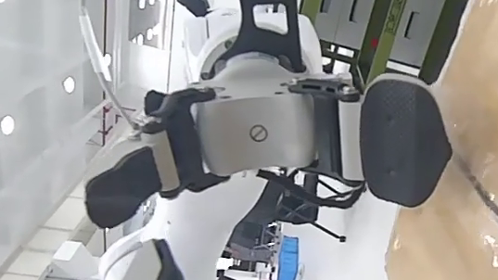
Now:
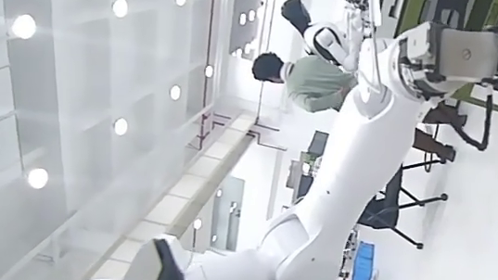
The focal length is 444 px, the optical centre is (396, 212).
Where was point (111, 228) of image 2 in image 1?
[6, 239]
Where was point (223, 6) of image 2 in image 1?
out of view
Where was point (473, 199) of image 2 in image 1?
hidden
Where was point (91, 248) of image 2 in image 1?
out of view
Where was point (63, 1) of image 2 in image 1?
out of view
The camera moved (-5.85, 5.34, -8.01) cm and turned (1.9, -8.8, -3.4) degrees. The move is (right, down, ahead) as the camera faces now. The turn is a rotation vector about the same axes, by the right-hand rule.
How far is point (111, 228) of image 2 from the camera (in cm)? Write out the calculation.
Same point in image 1: (6, 239)
Lens distortion: too large to triangulate
Estimated depth ~ 580.0 cm
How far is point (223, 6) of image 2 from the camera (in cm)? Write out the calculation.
Same point in image 1: out of view, so can't triangulate
Estimated depth ~ 641.9 cm
